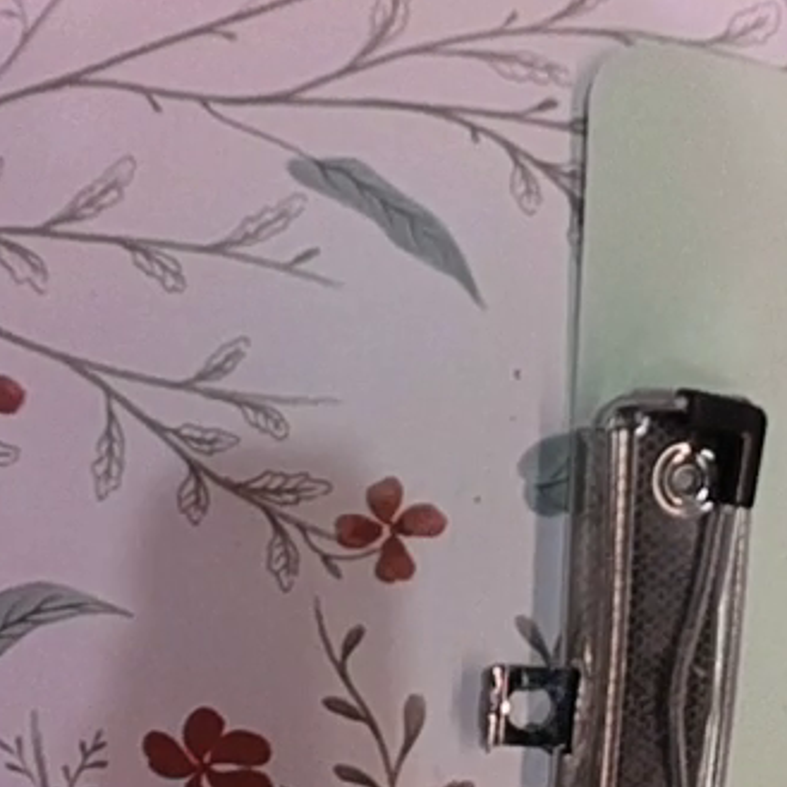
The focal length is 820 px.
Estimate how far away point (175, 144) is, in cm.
10.8
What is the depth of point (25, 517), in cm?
10.6
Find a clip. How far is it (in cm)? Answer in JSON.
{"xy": [635, 721], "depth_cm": 11.8}
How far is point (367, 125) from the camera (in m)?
0.11
